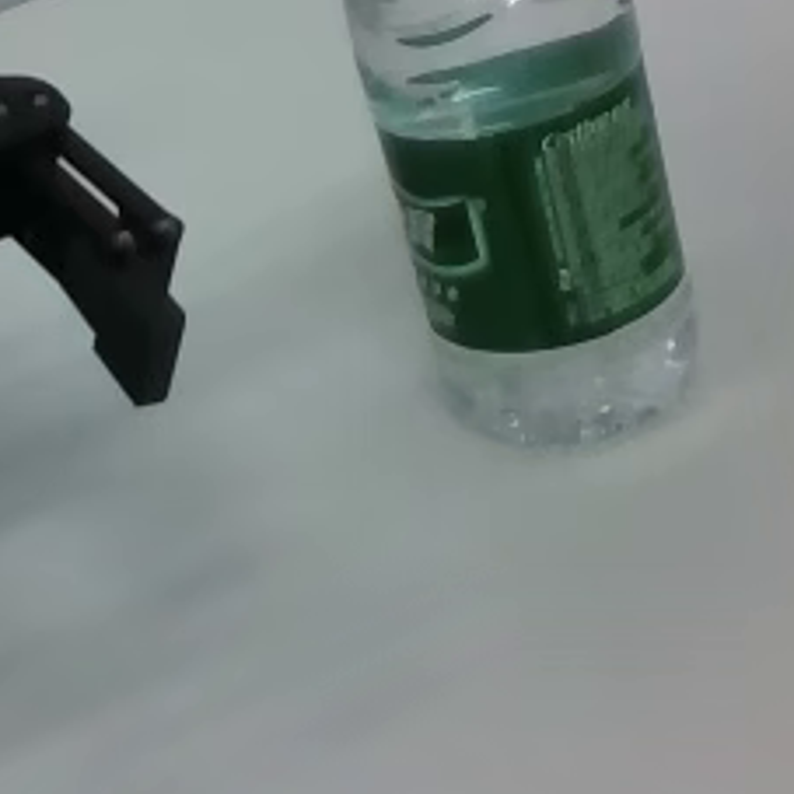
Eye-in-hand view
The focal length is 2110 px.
**Exceeds 0.95 inches in width: the green label @ (547, 222)? Reply YES or NO.**
YES

